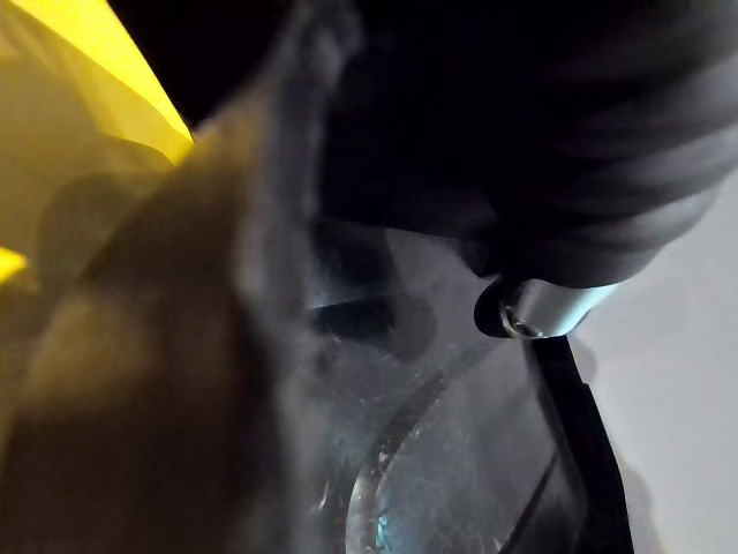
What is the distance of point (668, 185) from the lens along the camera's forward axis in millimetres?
61

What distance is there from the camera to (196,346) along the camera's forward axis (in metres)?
0.063

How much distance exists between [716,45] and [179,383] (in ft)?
0.305

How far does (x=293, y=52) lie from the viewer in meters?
0.075

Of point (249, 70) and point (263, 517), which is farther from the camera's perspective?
point (249, 70)

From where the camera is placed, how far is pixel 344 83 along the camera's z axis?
0.259ft

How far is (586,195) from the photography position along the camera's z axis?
0.066 m

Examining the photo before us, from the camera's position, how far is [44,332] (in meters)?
0.071

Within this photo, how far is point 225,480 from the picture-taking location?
56mm

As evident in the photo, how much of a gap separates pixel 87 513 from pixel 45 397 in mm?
29

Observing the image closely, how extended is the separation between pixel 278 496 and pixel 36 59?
99 mm

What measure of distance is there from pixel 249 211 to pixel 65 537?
60mm

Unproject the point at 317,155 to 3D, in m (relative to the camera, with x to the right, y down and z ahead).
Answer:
(-0.017, -0.037, 0.097)

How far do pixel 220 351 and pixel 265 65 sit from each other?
0.064 meters

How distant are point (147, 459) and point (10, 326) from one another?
0.044 metres

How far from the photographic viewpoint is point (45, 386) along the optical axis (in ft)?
0.222

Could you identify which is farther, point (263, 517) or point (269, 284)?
point (269, 284)

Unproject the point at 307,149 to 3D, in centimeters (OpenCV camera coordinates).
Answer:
(-1.9, -3.7, 9.3)

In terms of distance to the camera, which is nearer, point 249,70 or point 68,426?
point 68,426

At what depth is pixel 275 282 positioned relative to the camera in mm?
97

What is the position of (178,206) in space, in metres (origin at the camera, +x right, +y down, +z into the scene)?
(-0.042, -0.017, 0.074)
